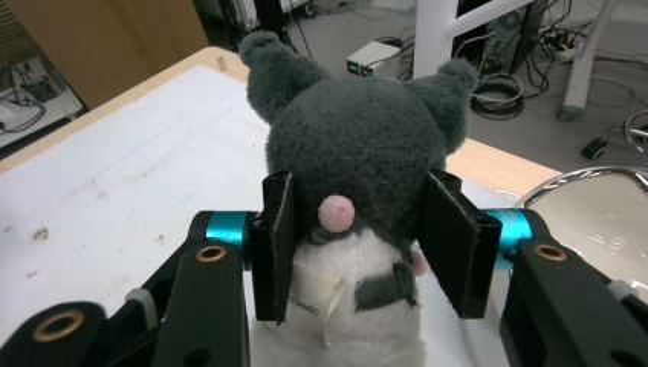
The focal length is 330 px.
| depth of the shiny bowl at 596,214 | 22cm |
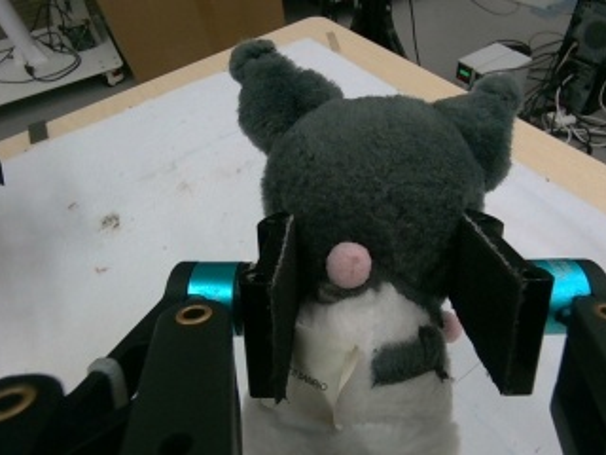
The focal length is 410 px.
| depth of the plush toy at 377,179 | 8cm |
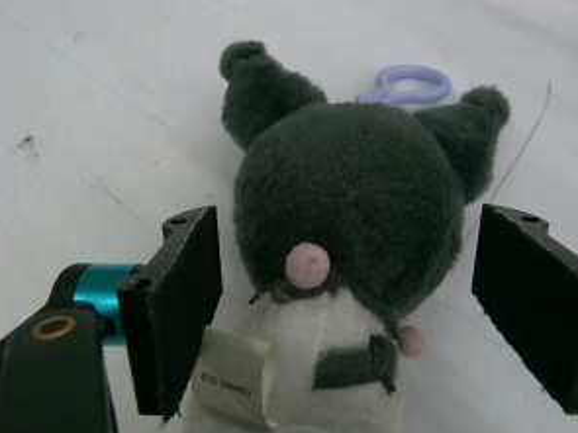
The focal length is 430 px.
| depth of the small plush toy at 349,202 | 9cm |
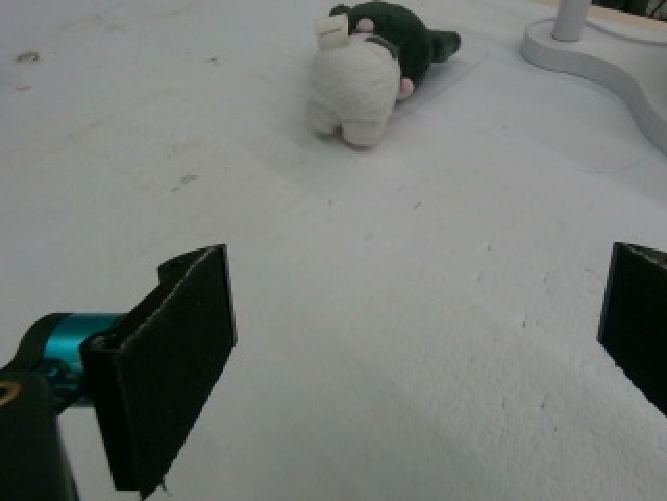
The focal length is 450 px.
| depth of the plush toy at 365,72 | 23cm |
